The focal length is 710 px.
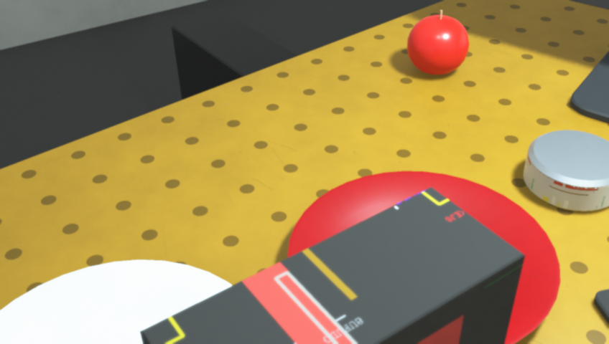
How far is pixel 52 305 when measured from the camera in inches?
20.94

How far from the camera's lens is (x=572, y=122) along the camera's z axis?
29.02 inches

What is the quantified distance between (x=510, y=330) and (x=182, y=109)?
430 millimetres

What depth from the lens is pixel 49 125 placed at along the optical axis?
248.6 centimetres

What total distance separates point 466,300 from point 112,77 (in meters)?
2.62

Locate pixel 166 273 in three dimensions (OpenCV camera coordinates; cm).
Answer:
(-10.8, 7.9, 55.2)

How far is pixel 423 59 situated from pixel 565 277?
0.32m

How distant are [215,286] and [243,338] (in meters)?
0.27

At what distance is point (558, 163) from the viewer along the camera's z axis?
0.62 m

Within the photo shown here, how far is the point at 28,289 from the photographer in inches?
22.16

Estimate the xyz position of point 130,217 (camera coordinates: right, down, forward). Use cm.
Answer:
(-15.5, 4.0, 63.0)

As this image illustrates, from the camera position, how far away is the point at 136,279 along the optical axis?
0.55 metres

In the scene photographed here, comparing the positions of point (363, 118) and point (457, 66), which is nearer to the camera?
point (363, 118)

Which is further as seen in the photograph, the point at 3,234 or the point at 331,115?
the point at 331,115

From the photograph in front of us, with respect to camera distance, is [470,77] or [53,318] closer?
[53,318]

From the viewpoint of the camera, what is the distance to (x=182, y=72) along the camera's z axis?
6.655ft

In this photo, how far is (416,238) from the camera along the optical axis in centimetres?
31.4
